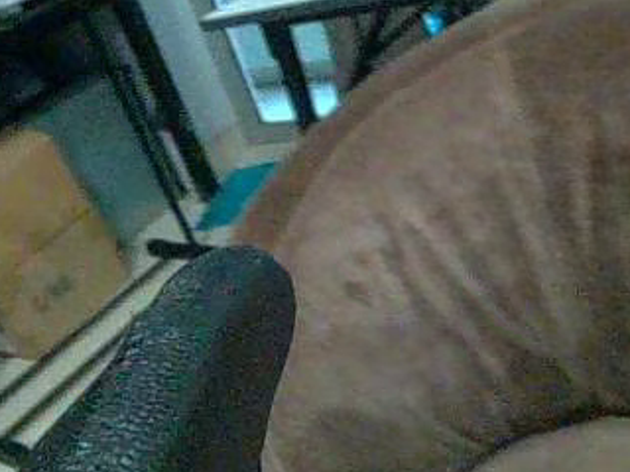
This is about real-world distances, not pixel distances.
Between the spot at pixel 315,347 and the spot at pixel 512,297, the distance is 16.8 cm.
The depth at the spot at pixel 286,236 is 64.9 cm.
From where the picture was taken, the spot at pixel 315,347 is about 63.0 cm away.
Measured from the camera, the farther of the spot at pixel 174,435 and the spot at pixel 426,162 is the spot at pixel 426,162.
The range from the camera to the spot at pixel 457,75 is 66.4 cm.
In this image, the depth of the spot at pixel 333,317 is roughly 63.2 cm.
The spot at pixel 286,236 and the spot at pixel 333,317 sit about 7.5 cm from each other.
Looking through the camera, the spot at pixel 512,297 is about 65.4 cm away.
